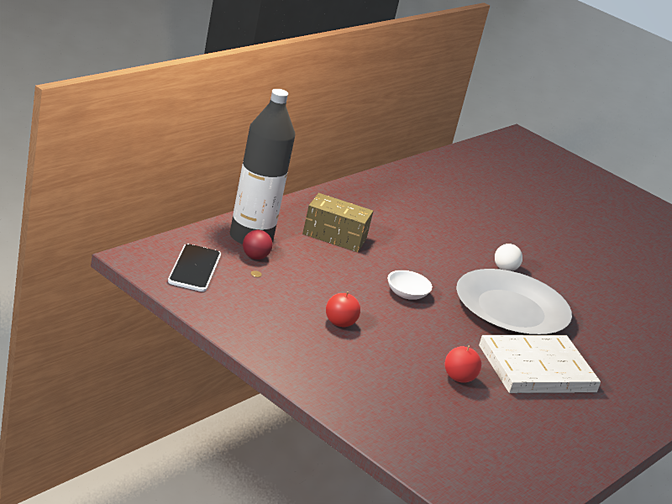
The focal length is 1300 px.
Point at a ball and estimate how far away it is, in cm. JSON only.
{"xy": [257, 244], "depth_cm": 246.5}
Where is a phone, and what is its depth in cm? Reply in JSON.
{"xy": [194, 267], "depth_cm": 241.2}
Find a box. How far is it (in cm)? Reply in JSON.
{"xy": [538, 364], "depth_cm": 233.5}
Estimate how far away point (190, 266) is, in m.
2.412
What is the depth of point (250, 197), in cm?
249.1
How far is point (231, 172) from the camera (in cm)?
288.7
